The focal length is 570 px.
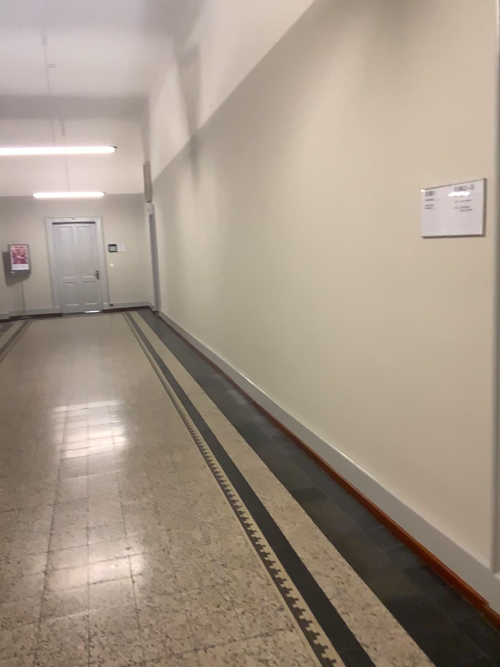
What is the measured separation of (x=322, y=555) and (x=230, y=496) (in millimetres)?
887

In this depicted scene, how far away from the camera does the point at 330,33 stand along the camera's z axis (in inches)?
132

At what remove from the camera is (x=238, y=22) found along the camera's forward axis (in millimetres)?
4822

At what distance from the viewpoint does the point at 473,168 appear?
7.25 ft

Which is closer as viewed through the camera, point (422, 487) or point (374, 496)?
point (422, 487)

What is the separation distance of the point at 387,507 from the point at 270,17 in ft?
11.4

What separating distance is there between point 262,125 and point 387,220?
226 cm

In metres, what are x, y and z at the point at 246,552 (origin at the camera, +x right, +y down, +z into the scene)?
(-0.02, 1.10, 2.90)

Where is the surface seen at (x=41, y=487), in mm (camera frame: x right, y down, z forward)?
(-1374, 1016, 3791)

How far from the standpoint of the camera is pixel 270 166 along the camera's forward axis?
460 centimetres

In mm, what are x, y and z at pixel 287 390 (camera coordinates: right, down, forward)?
(298, 456, 4582)

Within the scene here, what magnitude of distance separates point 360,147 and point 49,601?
272cm

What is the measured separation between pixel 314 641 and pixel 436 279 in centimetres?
157

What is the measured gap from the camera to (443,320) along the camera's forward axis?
8.22ft

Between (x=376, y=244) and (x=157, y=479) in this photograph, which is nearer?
(x=376, y=244)

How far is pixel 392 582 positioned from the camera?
102 inches

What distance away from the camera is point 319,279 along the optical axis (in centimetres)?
378

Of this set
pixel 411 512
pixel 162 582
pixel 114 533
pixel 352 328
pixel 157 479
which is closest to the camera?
pixel 162 582

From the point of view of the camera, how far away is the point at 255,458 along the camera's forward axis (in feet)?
13.6

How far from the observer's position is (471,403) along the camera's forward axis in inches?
93.0

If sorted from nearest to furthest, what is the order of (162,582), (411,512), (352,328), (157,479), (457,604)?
(457,604) < (162,582) < (411,512) < (352,328) < (157,479)

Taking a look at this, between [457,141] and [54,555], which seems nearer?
[457,141]

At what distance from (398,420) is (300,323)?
1366mm
